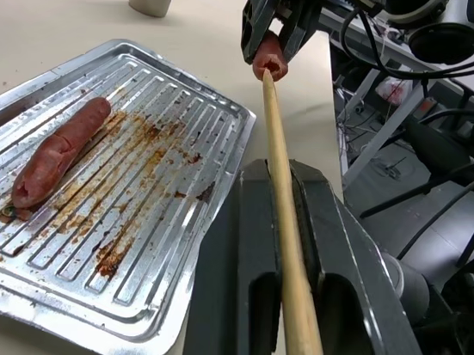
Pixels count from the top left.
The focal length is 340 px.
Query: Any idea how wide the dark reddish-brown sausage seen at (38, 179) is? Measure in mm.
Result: 18 mm
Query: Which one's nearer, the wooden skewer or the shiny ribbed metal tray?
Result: The wooden skewer
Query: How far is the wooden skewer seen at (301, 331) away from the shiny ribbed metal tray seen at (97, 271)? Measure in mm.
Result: 136 mm
